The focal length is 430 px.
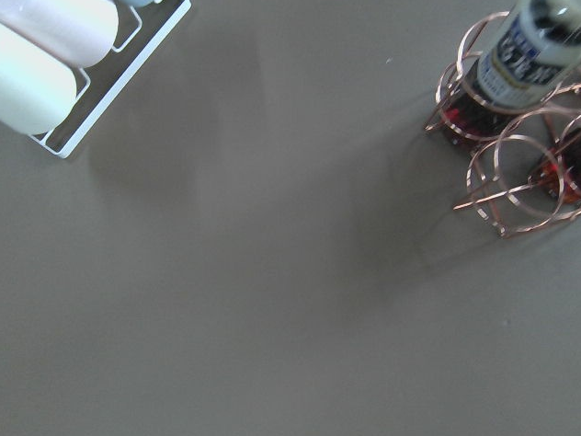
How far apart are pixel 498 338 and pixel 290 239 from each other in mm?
224

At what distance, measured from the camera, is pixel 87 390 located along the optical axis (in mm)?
413

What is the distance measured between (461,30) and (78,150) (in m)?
0.440

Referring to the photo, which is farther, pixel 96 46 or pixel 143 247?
pixel 143 247

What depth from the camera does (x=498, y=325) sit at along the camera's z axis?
0.415 metres

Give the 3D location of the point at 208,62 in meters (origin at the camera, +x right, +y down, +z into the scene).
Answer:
(-0.092, -0.174, 0.478)

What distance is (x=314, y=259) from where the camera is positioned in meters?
0.432

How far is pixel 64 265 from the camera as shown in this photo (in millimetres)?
437

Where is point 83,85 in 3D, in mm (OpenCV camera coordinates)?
(-226, -145, 466)

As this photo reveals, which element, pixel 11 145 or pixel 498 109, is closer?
pixel 498 109

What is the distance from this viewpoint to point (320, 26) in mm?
483

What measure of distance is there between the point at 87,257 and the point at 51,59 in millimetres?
190

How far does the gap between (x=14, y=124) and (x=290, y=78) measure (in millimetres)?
270

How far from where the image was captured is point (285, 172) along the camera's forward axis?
450mm

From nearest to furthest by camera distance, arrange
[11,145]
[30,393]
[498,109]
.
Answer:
[498,109]
[30,393]
[11,145]

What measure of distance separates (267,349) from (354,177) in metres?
0.196

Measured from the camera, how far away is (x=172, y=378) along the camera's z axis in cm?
41.3

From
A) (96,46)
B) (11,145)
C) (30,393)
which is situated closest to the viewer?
(96,46)

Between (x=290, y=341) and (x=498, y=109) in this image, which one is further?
(x=290, y=341)

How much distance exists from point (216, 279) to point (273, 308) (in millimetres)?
65

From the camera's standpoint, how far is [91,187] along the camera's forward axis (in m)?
0.453

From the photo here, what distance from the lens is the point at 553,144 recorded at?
0.448 metres

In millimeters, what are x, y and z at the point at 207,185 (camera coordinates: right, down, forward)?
(-87, -34, 450)
